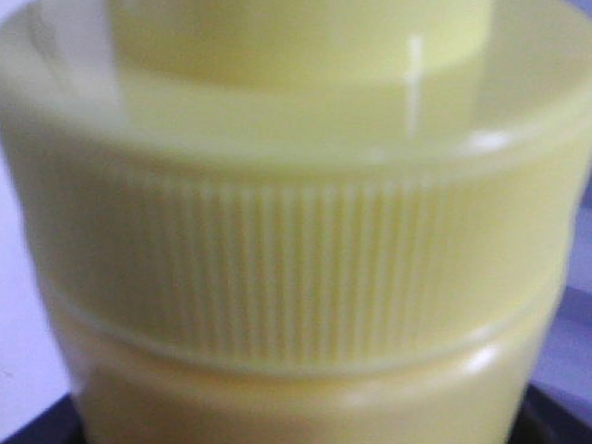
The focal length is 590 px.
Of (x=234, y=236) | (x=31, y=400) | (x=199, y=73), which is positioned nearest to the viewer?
(x=234, y=236)

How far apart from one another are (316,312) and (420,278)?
1.2 centimetres

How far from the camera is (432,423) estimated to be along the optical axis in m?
0.06

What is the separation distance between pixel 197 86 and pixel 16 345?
0.23 metres

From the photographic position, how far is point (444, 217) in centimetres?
5.8

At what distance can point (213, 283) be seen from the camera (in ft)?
0.18

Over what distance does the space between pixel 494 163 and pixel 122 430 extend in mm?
70

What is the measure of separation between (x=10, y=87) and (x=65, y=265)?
36 mm

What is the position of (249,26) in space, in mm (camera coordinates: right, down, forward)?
(-5, -23, 70)

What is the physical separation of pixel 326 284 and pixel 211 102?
25mm

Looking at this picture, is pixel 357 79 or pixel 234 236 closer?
pixel 234 236

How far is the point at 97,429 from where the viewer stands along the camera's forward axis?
0.07 meters

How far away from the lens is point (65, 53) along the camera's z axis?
97mm

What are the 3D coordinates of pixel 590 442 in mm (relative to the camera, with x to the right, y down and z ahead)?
(33, 25, 66)

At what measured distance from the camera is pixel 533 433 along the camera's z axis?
0.07m

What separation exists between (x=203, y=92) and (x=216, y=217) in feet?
0.07

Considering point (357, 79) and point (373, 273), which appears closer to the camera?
point (373, 273)

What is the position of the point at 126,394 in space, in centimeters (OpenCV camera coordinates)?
(-1.8, 1.8, 6.3)

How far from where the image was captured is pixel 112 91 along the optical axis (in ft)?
0.23

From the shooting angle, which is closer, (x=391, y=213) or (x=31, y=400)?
(x=391, y=213)

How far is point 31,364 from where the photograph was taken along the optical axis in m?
0.27

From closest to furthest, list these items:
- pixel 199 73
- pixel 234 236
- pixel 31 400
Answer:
pixel 234 236
pixel 199 73
pixel 31 400

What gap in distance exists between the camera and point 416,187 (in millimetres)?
56
